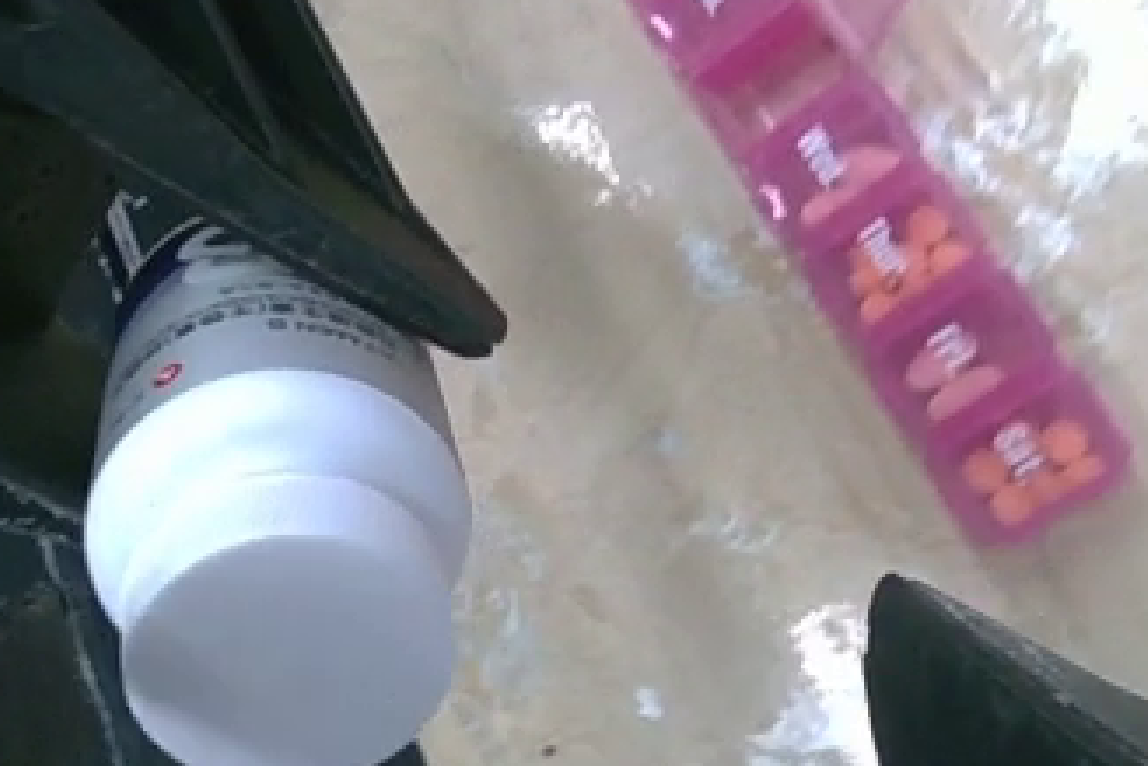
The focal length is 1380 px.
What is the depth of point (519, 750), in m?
0.387
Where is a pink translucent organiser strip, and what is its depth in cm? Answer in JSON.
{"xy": [768, 40], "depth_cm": 35.2}
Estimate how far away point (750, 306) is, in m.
0.364
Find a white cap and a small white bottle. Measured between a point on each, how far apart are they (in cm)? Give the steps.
White cap: at (292, 641), depth: about 15.9 cm
Small white bottle: at (278, 508), depth: about 15.5 cm
Gap in the image plane: about 1.6 cm
Depth gap = 15.9 - 15.5 = 0.4 cm
Distance = sqrt(gap in the image plane^2 + depth gap^2) = sqrt(1.6^2 + 0.4^2) = 1.6 cm
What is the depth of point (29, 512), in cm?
20.9
